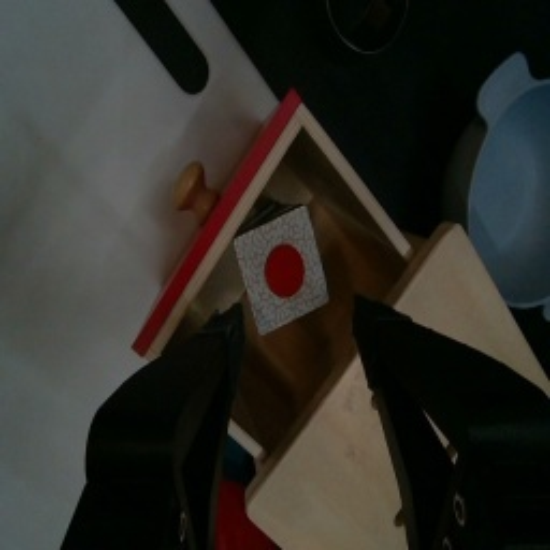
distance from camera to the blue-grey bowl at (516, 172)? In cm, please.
30.6 cm
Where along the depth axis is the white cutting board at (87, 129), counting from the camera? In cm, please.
21.7 cm
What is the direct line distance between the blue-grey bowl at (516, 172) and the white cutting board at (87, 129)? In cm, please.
35.6 cm
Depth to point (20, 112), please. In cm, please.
20.6 cm
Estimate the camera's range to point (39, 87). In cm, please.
20.6 cm
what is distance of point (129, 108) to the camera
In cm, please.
22.1 cm
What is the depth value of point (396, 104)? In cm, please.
26.9 cm
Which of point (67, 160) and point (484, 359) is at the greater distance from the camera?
point (67, 160)
